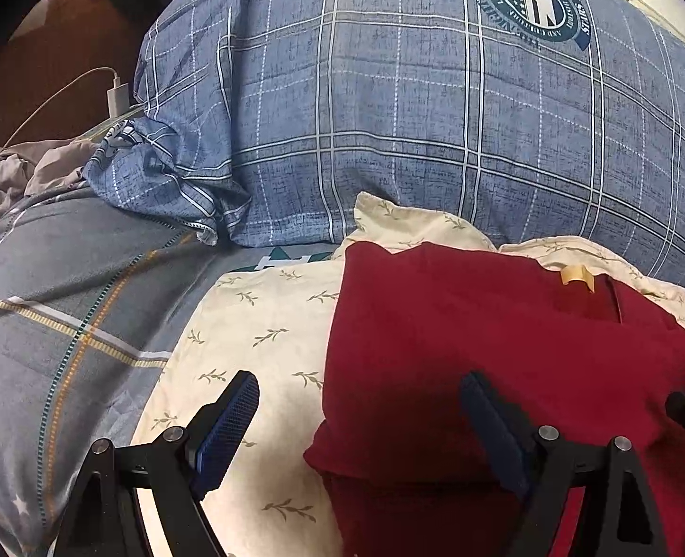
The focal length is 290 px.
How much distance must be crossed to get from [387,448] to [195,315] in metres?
0.206

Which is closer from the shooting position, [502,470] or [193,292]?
[502,470]

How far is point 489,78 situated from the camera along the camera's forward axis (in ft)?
0.721

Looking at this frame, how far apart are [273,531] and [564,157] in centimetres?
39.3

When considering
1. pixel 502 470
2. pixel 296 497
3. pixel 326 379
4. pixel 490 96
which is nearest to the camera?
pixel 502 470

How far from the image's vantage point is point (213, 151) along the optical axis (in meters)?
0.290

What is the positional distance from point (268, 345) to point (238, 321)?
0.140ft

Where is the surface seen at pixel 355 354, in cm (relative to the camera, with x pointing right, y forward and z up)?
(0.7, 16.0, -4.2)

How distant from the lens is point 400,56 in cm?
23.5

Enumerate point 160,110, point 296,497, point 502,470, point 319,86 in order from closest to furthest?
point 502,470 → point 296,497 → point 319,86 → point 160,110

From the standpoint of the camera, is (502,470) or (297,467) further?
(297,467)

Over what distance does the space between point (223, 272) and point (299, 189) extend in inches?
4.90

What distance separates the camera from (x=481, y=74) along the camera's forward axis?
221 mm

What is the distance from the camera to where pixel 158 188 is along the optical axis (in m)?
0.263

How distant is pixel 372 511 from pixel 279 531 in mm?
50

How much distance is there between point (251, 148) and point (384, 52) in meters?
0.181

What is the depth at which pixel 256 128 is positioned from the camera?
294mm

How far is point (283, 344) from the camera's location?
7.76 inches

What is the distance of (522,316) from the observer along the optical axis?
6.87 inches

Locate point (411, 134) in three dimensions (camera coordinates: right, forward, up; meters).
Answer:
(0.066, 0.260, 0.143)

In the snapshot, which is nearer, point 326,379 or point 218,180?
point 326,379

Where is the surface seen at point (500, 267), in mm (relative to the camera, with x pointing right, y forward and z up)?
(134, 225, 11)

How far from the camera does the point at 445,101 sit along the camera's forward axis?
24.2 centimetres
